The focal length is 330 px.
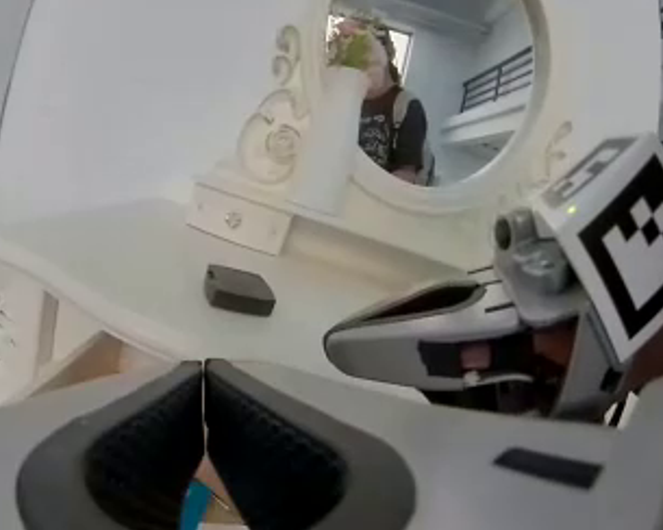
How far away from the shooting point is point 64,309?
0.274 m

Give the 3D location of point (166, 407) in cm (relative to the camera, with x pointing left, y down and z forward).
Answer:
(4.2, 4.1, 8.1)

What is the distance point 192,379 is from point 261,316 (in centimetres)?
22.8

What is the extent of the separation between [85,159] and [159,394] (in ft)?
2.552

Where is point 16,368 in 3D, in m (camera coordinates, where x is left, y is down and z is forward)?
(0.352, 0.145, 0.267)

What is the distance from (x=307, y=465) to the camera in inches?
2.93

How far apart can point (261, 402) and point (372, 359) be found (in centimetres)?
10.8

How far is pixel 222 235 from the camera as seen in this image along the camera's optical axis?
0.512 meters

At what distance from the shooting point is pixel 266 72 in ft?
1.883

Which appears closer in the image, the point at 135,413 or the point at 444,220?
the point at 135,413

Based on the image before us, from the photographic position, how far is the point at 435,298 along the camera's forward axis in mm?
205

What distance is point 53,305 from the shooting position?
0.264 m

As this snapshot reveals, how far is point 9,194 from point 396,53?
1.046 meters

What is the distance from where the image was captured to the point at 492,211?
67.4 cm

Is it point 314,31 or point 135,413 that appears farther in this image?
point 314,31

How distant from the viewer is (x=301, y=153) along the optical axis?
53.6 centimetres

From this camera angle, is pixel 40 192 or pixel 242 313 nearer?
pixel 242 313

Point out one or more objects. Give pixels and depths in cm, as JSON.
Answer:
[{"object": "black box", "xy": [242, 292], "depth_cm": 30.9}]
